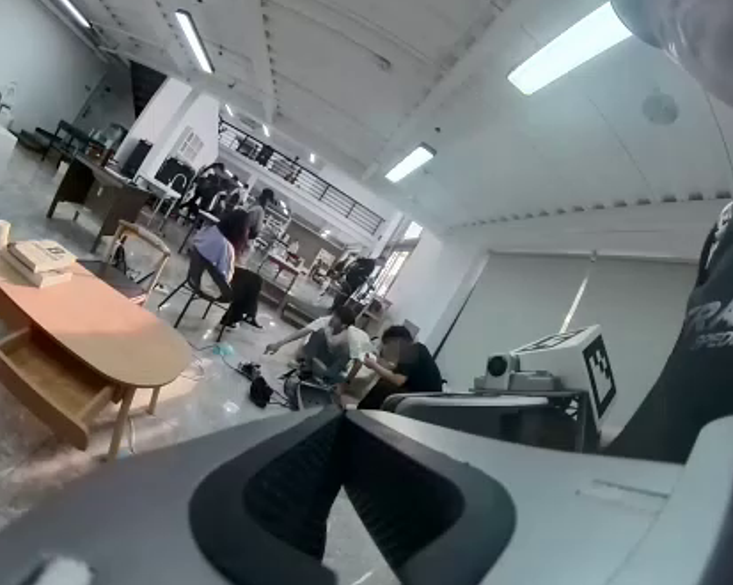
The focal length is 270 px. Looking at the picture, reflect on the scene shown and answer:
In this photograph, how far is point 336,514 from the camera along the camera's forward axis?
1.209m

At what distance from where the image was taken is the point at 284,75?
9.049 ft

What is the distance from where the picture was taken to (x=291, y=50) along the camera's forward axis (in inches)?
88.00

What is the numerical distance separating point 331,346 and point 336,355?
0.342ft

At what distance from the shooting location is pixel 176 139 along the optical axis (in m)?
3.727

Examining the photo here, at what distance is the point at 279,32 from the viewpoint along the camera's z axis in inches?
78.63

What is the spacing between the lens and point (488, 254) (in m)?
4.010

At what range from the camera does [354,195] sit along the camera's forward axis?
17.315 feet

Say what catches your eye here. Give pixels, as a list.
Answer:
- open drawer (39,382)
- table (75,314)

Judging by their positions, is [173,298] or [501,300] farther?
[501,300]

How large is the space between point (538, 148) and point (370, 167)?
2671 mm

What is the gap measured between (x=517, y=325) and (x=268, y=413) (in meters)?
2.754

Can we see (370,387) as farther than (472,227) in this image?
No

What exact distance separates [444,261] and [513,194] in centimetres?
195.1

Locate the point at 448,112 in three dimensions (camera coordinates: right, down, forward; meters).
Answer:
(0.822, -1.725, 2.246)

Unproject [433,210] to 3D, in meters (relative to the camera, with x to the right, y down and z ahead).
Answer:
(1.232, -1.480, 4.666)

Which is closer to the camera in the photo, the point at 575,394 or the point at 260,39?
the point at 575,394

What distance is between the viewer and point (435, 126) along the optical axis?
2.551 meters
